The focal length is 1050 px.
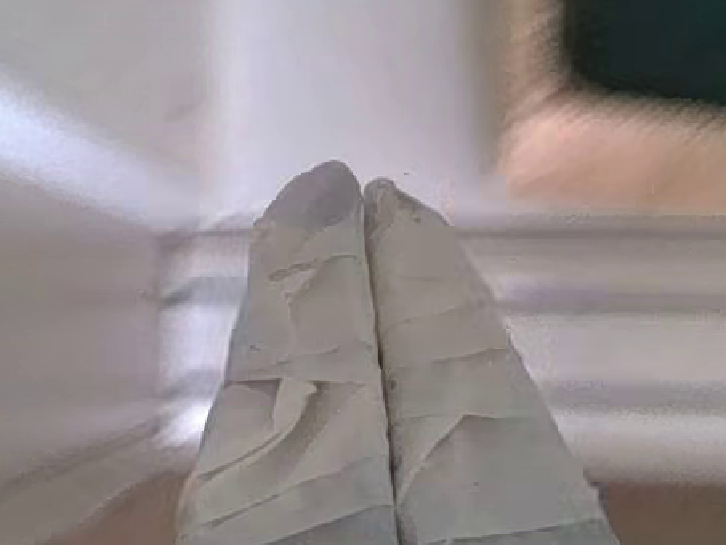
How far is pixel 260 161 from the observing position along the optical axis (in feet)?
1.485

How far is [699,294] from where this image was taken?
0.453 meters

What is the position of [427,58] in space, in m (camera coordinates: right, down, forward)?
(0.026, -0.092, 0.453)

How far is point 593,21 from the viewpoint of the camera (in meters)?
0.416

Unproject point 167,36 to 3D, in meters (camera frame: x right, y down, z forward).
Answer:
(-0.072, -0.087, 0.376)

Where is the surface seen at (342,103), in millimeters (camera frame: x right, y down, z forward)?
(-10, -73, 453)

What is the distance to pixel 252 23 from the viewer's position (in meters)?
0.452

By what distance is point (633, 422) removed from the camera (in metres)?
0.454

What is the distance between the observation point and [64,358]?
11.80 inches

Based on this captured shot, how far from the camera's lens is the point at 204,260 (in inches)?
17.67

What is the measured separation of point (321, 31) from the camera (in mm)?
453

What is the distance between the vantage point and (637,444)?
0.456 m
